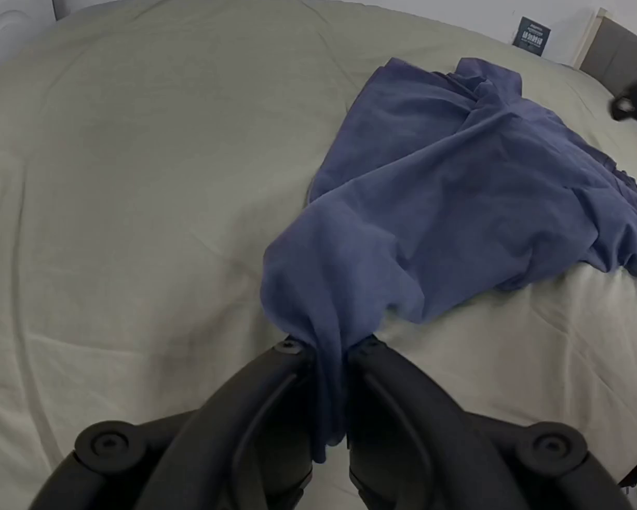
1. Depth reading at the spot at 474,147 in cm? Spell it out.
Twenty-one centimetres
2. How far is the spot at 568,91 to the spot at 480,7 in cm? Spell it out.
Fifty-one centimetres
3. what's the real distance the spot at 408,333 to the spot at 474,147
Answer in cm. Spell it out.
Sixteen centimetres
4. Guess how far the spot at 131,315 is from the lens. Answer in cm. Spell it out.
Sixteen centimetres
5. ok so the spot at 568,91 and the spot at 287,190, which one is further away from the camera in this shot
The spot at 568,91
